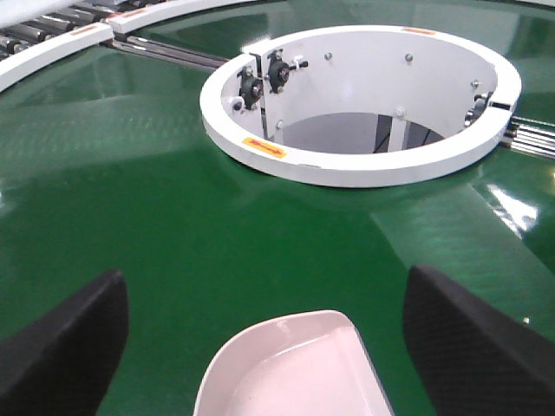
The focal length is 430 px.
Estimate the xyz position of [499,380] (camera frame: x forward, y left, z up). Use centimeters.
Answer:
(7.8, -4.3, -3.5)

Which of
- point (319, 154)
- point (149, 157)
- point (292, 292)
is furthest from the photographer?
point (149, 157)

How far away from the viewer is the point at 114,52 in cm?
116.0

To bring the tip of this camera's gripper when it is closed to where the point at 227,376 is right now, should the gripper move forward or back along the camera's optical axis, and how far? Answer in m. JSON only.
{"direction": "forward", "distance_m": 0.260}

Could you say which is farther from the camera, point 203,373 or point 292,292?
point 292,292

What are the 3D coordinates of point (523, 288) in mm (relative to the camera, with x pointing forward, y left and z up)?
(469, -281, -109)

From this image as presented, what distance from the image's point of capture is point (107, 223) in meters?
0.60

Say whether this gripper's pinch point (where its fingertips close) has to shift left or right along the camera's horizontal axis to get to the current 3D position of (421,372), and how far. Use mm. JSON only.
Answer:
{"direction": "right", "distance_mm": 41}

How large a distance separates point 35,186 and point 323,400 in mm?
547

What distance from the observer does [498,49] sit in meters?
1.01

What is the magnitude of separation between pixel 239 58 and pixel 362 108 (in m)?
0.39

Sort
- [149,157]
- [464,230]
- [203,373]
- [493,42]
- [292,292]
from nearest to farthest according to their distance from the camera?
[203,373]
[292,292]
[464,230]
[149,157]
[493,42]

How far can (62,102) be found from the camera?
92.6 cm

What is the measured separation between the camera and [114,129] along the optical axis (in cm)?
81.5

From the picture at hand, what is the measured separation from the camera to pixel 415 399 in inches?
15.00

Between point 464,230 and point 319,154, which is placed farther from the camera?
point 319,154

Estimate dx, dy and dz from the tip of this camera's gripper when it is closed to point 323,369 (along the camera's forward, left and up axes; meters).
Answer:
(0.286, -0.054, -0.142)

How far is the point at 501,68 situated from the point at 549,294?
1.699ft

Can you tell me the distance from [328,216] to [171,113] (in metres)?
0.42

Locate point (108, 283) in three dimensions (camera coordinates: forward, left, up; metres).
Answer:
(0.104, 0.038, -0.023)

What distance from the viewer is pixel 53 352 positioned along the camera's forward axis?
80mm

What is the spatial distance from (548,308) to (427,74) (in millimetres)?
704

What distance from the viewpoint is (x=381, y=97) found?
3.693 ft

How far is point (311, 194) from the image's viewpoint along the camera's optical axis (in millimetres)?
619

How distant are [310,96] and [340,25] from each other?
0.27 m

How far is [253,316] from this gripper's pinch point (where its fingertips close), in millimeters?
361

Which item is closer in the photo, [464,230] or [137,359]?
[137,359]
